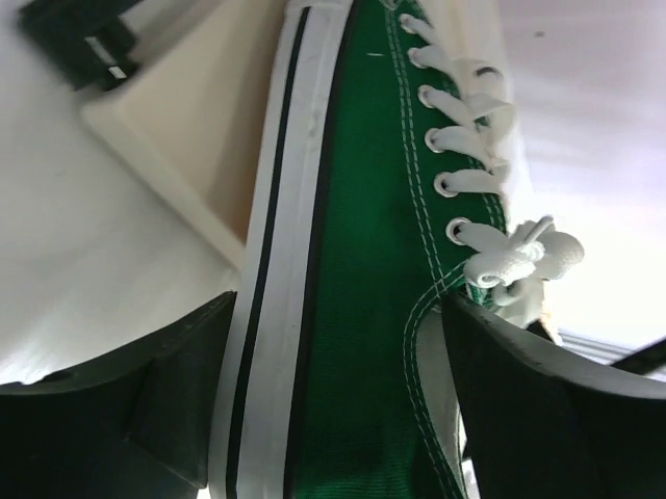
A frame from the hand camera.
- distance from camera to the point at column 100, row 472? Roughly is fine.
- 7 cm
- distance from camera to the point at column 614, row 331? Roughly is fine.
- 90 cm
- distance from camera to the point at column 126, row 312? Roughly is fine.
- 16 cm
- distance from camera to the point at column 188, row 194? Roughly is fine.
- 14 cm
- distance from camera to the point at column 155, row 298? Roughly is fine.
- 17 cm
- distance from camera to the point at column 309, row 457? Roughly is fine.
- 11 cm
